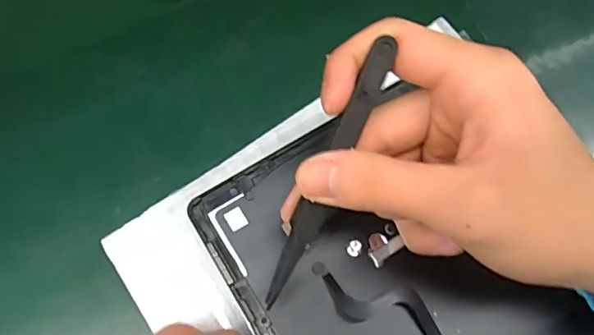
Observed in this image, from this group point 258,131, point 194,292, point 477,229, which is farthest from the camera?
point 258,131

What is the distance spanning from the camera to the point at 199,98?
0.256 m

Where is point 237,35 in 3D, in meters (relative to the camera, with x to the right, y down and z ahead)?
(-0.031, -0.070, 0.272)

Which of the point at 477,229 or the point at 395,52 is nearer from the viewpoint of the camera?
the point at 477,229

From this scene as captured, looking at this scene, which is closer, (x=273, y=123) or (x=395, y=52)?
(x=395, y=52)

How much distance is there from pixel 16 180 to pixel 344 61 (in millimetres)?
172

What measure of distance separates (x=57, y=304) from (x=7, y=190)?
6.3 cm

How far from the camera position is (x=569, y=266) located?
17.7cm

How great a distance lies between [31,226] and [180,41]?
0.382 ft

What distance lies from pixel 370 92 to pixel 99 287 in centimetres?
14.8

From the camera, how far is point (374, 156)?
0.181 m

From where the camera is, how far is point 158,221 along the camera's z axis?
0.773ft

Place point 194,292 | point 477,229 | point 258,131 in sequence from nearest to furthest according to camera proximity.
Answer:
point 477,229, point 194,292, point 258,131

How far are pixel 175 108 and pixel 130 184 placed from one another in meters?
0.043

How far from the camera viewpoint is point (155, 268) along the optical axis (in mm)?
231

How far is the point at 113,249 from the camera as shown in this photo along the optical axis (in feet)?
0.761

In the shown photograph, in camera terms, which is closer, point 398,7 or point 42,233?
point 42,233

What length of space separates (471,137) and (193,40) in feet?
0.511

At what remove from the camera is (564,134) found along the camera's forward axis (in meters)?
0.182

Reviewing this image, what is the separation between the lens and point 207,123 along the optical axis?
252mm

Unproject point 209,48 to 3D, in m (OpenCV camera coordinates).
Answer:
(-0.045, -0.062, 0.267)

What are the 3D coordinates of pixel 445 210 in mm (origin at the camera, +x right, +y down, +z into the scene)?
(49, 14, 169)

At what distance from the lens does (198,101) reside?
25.6 centimetres
